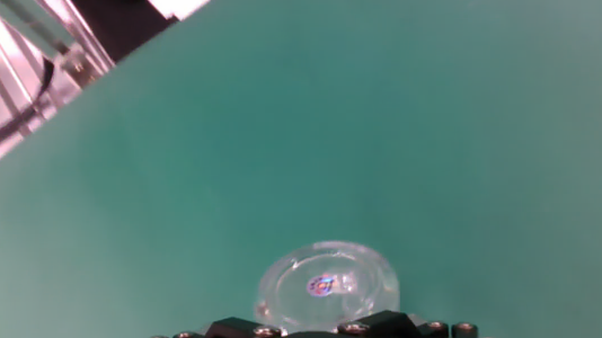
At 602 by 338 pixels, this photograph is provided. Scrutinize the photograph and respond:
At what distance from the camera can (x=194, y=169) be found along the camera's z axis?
44.1cm

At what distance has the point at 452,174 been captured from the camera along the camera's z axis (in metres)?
0.395

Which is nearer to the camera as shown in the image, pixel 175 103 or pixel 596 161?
pixel 596 161

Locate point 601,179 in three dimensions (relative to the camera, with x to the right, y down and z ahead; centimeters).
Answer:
(22.2, 0.8, 37.2)

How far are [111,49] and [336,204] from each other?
27.0 centimetres

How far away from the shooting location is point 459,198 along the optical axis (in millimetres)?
388

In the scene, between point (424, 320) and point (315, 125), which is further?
point (315, 125)

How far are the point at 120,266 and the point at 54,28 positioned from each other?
21.0 cm

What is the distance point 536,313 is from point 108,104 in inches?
15.73

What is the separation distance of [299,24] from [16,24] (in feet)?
0.760

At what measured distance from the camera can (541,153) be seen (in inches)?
15.22

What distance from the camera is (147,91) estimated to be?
1.563 ft

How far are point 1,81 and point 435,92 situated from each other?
42.0 cm

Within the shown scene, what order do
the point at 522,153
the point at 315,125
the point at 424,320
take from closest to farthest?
the point at 424,320 < the point at 522,153 < the point at 315,125

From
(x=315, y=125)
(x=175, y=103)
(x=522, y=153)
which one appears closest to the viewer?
(x=522, y=153)

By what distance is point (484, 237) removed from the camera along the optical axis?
1.231ft

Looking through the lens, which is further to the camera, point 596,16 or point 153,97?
point 153,97

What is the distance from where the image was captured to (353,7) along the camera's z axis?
0.462 meters

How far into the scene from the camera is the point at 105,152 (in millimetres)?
464

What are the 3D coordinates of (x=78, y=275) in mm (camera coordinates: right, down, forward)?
(-186, 89, 430)

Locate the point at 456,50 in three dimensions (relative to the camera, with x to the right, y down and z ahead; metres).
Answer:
(0.130, -0.099, 0.428)

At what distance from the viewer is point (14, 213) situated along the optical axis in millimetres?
463

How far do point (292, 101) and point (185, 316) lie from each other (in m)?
0.198
